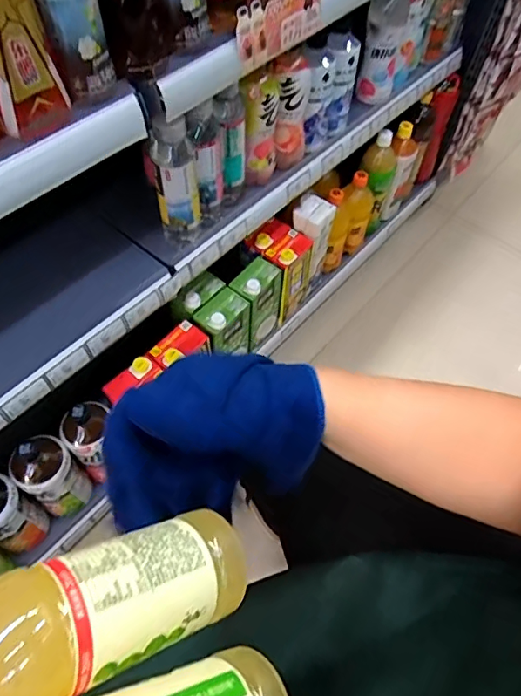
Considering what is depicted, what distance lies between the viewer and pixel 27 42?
398mm

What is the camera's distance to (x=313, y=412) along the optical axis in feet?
1.105

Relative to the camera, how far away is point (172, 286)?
0.738 meters

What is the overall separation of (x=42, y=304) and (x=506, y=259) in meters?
1.363

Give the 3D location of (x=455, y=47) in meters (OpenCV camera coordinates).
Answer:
(0.428, -0.660, 1.094)

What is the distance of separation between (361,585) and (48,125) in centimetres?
50.2

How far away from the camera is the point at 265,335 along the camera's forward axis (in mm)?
1062

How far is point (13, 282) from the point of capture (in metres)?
1.008

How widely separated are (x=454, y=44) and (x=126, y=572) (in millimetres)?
1248

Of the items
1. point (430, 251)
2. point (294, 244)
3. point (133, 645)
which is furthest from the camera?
point (430, 251)

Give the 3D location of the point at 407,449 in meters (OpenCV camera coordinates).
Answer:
(0.098, 0.068, 0.331)

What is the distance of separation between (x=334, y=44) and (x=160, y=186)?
0.394 meters

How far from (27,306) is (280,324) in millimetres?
530

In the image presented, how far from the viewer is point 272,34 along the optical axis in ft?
1.951

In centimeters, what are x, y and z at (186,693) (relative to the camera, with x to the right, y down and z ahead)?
(-3.5, 16.4, 23.6)

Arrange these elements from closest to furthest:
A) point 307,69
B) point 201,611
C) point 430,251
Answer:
point 201,611
point 307,69
point 430,251

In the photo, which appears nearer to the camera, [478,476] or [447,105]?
[478,476]

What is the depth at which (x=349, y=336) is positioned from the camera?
196.6 cm

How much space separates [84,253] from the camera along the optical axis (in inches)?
40.76

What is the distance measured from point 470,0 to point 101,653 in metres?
1.278

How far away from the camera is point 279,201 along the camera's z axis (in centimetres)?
85.4

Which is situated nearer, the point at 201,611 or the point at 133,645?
the point at 133,645
